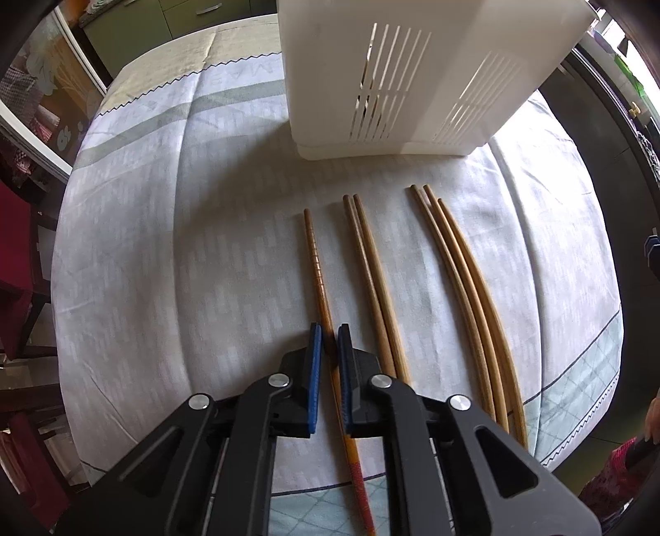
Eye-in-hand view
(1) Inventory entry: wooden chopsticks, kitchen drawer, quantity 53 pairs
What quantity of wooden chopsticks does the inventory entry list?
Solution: The entry lists 53 pairs.
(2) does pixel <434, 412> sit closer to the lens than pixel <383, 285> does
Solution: yes
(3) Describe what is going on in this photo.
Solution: A black two-fingered gripper reaches over a cloth-covered table, with its fingers on either side of a reddish-brown stick that looks like a chopstick. More wooden sticks lie to the right in a group of two and a group of three. A white plastic container with slots stands at the far side of the table.
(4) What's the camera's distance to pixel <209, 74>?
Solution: ~6.4 inches
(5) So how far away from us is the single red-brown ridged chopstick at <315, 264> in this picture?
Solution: ~5.2 inches
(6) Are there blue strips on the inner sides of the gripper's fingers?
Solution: Yes, there are.
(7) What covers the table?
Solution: A light-coloured tablecloth with a patterned border covers it.
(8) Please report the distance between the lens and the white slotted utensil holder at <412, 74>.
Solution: ~3.2 inches
